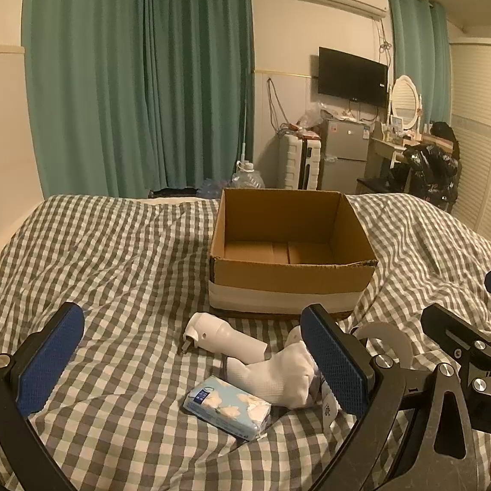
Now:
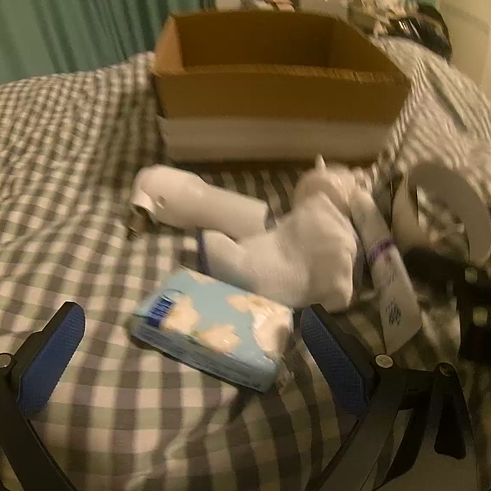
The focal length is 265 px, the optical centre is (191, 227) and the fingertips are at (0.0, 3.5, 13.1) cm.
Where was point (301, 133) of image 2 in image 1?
[298, 299]
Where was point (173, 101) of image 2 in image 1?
[221, 276]
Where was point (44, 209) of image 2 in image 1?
[122, 322]
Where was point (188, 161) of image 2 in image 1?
[222, 308]
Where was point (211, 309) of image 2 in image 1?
[227, 398]
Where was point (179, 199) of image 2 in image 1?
[215, 336]
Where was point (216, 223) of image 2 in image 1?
[235, 353]
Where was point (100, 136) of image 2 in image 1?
[160, 274]
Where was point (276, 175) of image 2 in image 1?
[278, 323]
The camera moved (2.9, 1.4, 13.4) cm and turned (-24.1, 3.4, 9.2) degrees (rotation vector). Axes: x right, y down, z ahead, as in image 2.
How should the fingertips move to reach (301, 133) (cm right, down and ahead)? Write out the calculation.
In image 1: (298, 299)
Lens distortion: too large to triangulate
Depth by eye ≈ 20.1 cm
Right of the camera ≈ 9.4 cm
Down from the camera ≈ -8.0 cm
From the fingertips = (right, down, depth) − fingertips = (9.4, -8.0, 20.1) − (0.0, 3.5, 13.1) = (9.4, -11.5, 7.0) cm
Between the fingers? no
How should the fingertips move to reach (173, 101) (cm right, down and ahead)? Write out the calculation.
In image 1: (221, 276)
Lens distortion: too large to triangulate
Depth by eye ≈ 18.9 cm
Right of the camera ≈ -1.4 cm
Down from the camera ≈ -9.7 cm
From the fingertips = (right, down, depth) − fingertips = (-1.4, -9.7, 18.9) − (0.0, 3.5, 13.1) = (-1.4, -13.2, 5.8) cm
Between the fingers? no
